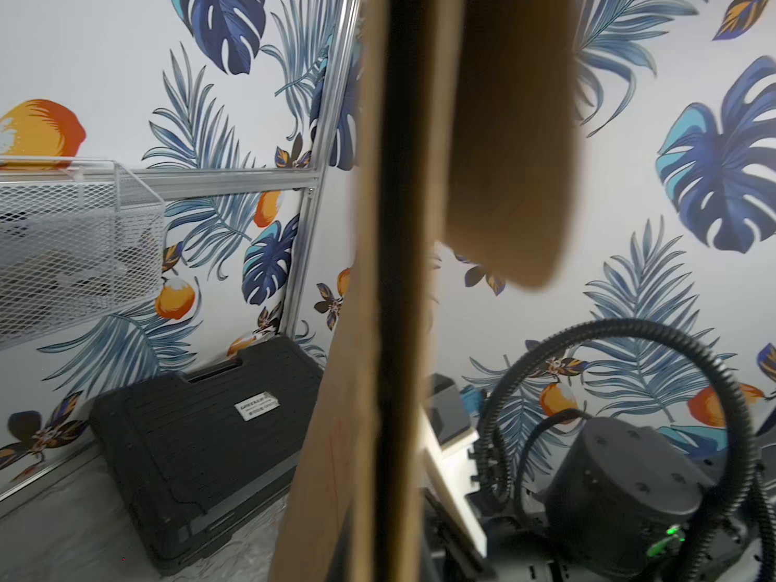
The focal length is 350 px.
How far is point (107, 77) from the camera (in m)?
0.395
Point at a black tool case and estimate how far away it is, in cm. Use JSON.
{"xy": [202, 465], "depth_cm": 49.7}
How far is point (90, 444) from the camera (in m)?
0.551
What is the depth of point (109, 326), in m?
0.532
